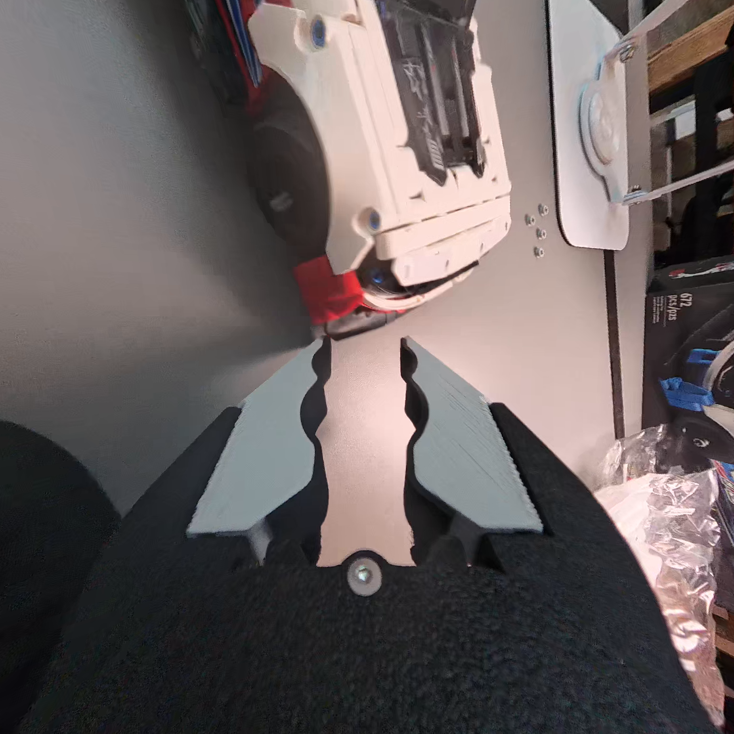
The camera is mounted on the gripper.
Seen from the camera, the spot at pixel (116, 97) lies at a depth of 11.2 cm.
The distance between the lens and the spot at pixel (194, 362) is 12.7 cm.
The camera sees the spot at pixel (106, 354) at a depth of 11.1 cm.
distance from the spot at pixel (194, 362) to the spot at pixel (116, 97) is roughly 9.4 cm
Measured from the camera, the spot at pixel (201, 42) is 11.4 cm away.
